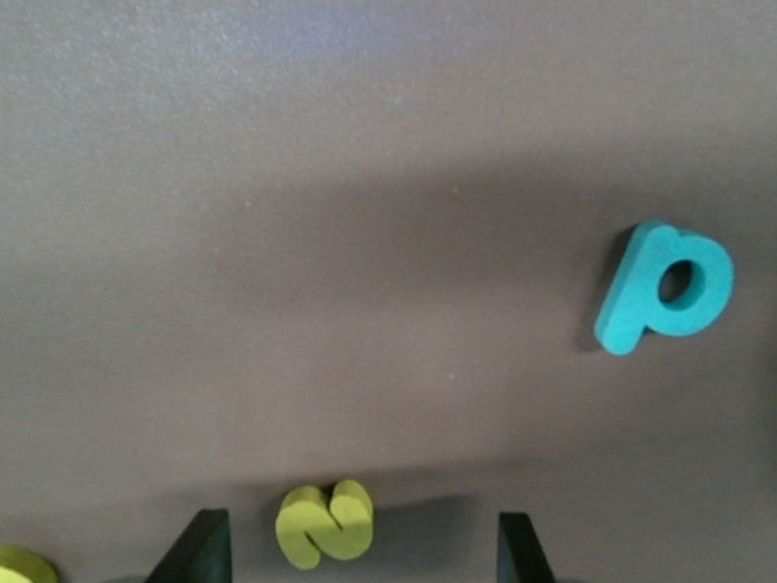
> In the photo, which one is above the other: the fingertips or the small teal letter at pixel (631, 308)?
the small teal letter at pixel (631, 308)
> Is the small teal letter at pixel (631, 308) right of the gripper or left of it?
right
